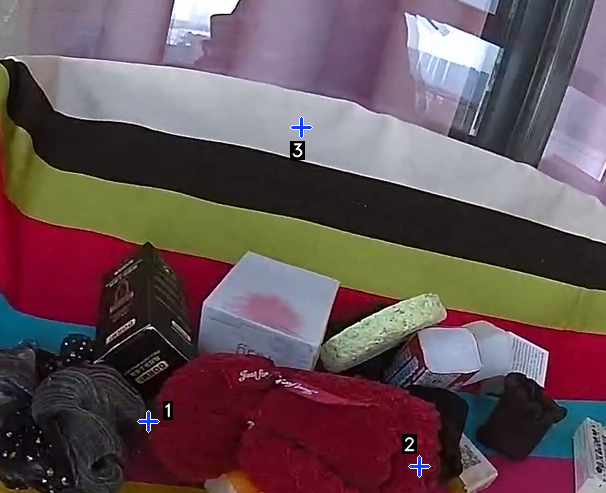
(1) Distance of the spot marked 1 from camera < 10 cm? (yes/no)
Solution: No.
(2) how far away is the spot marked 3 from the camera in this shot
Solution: Around 36.2 cm.
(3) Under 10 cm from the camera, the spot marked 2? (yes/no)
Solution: No.
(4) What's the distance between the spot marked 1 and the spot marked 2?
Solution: Around 12.6 cm.
